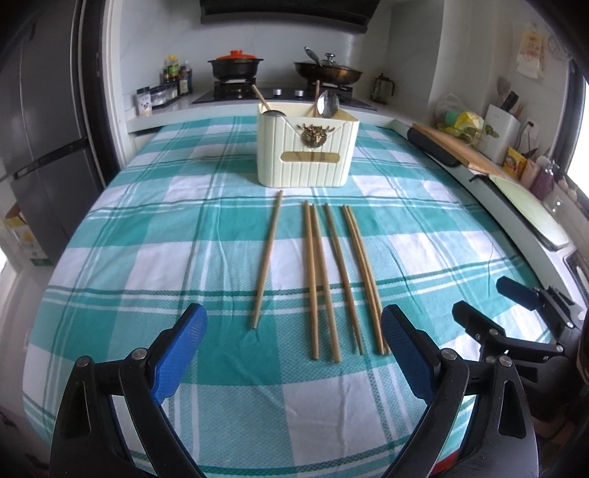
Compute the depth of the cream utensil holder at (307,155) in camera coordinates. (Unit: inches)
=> approx. 13.5in
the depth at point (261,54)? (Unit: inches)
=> approx. 36.5in
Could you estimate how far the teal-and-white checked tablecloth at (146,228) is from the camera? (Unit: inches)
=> approx. 11.3in
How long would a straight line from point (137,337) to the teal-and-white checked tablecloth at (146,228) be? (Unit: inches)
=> approx. 6.7in
